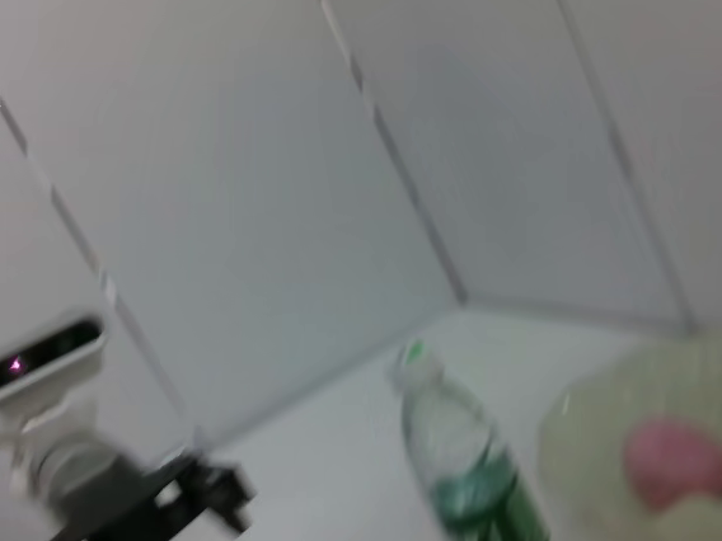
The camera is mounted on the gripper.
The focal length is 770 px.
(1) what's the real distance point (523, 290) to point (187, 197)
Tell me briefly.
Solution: approx 42.1 cm
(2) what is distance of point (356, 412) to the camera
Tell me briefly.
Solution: Looks like 88.0 cm.
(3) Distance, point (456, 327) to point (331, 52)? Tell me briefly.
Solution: About 39.2 cm, straight-line.
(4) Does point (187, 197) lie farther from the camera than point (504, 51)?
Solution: Yes.
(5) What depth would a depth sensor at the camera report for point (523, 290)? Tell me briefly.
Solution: Estimated at 91.9 cm.
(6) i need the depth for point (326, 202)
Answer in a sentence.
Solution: The camera is 100.6 cm from point (326, 202).
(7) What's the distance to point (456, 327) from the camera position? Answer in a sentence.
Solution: I'd say 100.3 cm.
